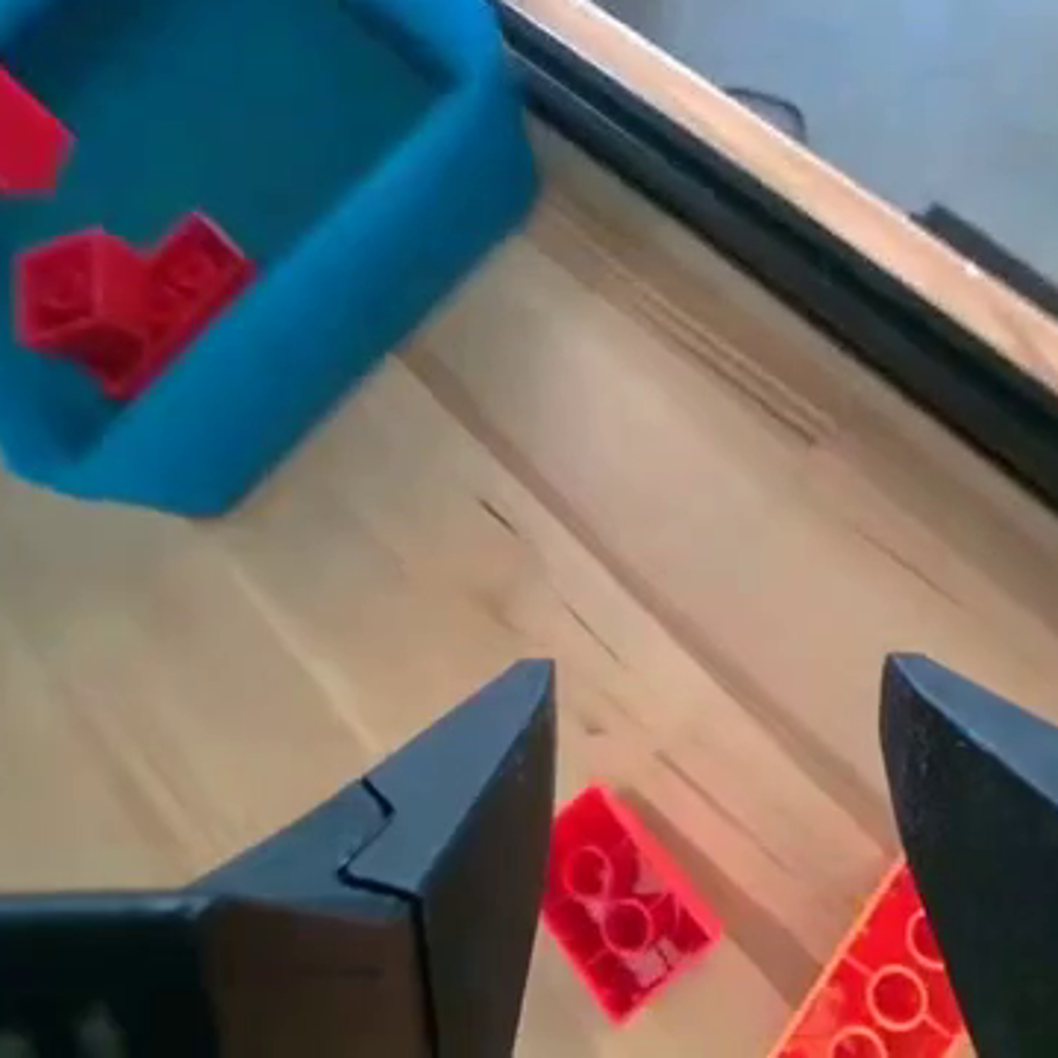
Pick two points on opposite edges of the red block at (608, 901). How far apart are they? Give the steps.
Actual size ≈ 3.3 cm
Edge pixels: (558, 940), (666, 858)
Apparent size = √((666 - 558)² + (940 - 858)²) = 136 px
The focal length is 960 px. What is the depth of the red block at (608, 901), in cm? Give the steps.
Distance = focal length × actual size / apparent size = 960 × 3.3 / 136 = 23.3 cm
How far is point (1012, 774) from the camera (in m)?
0.076
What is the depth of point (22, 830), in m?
0.296
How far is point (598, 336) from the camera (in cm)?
29.9
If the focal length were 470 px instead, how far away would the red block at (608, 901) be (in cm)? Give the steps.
Distance = focal length × actual size / apparent size = 470 × 3.3 / 136 = 11.4 cm
